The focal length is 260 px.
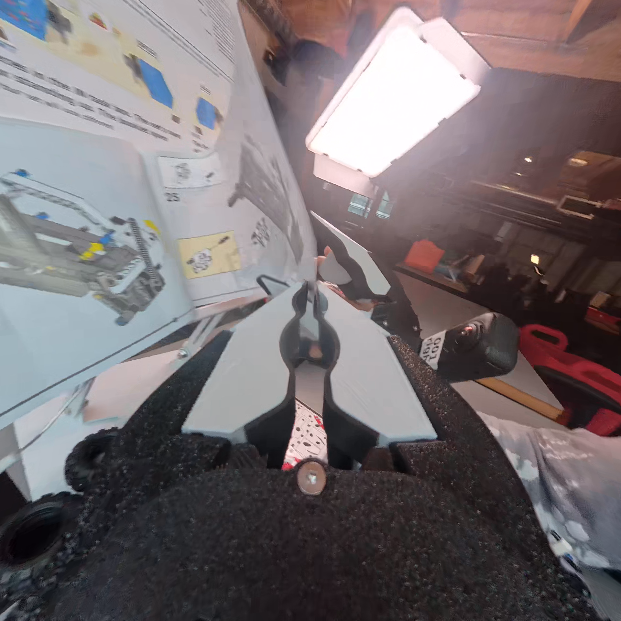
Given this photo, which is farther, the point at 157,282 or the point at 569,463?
the point at 569,463

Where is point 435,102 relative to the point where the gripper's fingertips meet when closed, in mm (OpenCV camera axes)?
(227, -364, 321)

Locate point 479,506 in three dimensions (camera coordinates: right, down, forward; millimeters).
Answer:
(33, 38, 51)

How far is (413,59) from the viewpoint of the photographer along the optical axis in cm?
40.2

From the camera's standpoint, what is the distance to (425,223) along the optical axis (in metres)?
4.557

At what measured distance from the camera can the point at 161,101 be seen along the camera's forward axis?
21.3 cm

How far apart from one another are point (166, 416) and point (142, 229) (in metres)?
0.173

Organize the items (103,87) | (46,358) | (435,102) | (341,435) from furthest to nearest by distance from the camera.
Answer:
(435,102)
(103,87)
(46,358)
(341,435)

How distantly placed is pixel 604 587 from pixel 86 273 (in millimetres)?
592

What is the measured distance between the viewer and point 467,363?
0.185 m

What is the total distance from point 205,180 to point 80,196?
11.4cm

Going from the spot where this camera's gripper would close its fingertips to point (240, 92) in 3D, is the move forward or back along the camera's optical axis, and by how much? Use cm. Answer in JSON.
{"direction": "forward", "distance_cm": 15.4}

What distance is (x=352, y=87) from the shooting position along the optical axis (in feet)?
1.435

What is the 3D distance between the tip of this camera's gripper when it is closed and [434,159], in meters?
0.570

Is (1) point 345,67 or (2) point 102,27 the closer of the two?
(2) point 102,27

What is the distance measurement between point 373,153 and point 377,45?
0.215 meters

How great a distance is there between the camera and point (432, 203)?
4.452 m

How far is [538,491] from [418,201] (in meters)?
4.991

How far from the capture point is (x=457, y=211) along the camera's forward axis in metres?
4.351

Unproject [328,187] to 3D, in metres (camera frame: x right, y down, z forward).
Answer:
(0.046, -0.317, 0.672)

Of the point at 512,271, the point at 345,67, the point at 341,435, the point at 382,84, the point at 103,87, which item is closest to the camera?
the point at 341,435

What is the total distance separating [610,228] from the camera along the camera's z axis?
12.125ft

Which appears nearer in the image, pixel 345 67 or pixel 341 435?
pixel 341 435

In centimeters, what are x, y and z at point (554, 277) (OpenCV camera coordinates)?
(375.8, -50.1, 401.2)

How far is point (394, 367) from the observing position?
0.270 feet

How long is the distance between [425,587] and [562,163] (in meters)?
5.266

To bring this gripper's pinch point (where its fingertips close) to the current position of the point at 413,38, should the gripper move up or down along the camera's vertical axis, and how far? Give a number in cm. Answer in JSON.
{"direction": "up", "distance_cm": 37.8}
